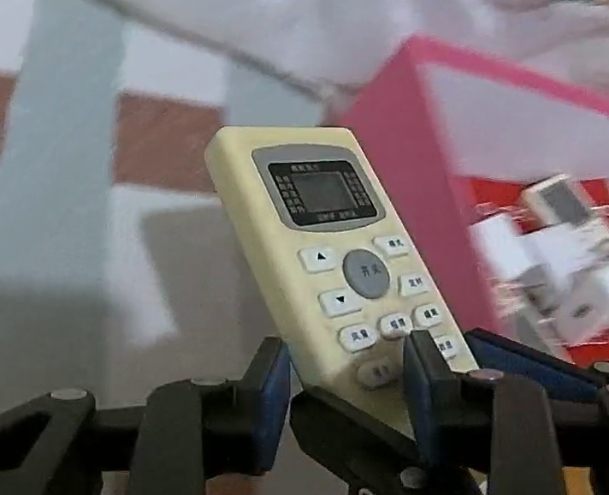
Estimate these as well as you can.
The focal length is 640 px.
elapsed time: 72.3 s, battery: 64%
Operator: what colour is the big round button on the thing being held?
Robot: grey
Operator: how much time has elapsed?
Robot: 72.3 s
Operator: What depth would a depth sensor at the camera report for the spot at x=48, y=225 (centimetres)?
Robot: 31.1 cm.
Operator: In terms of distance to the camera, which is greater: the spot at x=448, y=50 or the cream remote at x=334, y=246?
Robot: The spot at x=448, y=50.
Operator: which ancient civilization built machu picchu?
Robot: the inca
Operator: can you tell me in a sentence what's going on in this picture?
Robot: a black gripper is holding a cream remote control above a checked cloth, next to a pink-edged box with some small white items in it.
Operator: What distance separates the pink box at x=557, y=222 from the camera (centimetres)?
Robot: 43.6 cm.
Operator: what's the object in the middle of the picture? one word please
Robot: remote
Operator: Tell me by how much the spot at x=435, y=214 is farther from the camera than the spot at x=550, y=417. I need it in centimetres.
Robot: 20.3 cm.
